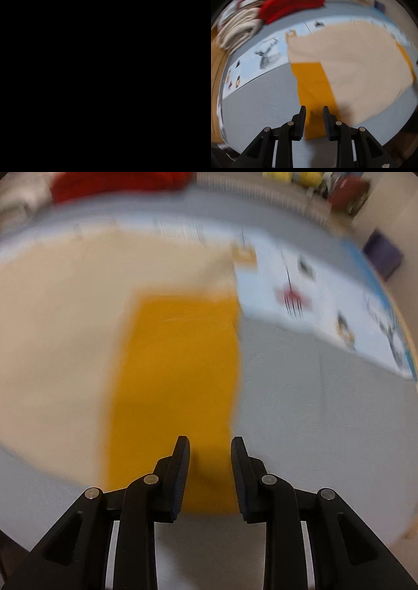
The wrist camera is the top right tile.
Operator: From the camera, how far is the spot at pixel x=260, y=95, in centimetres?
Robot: About 23.4 centimetres
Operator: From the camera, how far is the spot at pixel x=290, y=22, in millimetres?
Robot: About 371 millimetres
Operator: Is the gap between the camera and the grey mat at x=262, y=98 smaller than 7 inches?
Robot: No
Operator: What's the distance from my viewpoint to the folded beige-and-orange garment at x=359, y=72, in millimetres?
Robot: About 190 millimetres
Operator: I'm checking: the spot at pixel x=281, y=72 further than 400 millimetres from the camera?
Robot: No
